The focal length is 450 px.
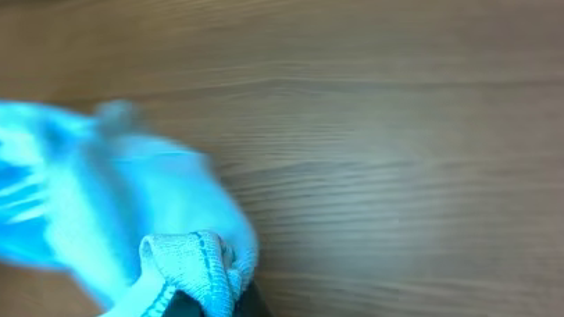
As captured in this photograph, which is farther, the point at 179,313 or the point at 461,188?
the point at 461,188

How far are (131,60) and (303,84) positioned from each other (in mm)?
232

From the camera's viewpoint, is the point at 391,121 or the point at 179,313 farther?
the point at 391,121

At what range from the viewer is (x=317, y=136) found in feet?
1.705

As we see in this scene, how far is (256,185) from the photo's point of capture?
51.5 centimetres

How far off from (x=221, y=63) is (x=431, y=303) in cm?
35.1

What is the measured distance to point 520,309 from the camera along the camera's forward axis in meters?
0.459

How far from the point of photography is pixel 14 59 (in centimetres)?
60.0

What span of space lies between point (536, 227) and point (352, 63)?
24.7 centimetres

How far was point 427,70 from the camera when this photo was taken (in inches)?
20.55

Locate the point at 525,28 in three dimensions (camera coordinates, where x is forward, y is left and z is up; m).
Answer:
(0.519, -0.260, 0.141)

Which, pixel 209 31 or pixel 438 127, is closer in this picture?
pixel 438 127

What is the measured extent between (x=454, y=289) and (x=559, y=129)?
0.192 meters

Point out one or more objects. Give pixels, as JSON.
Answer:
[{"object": "stitched hem", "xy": [195, 263]}]

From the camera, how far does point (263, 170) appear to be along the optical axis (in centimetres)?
51.8

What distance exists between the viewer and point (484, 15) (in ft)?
1.731

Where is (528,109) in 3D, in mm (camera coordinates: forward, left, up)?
(499, -250, 52)

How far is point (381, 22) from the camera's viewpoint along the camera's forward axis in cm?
54.2
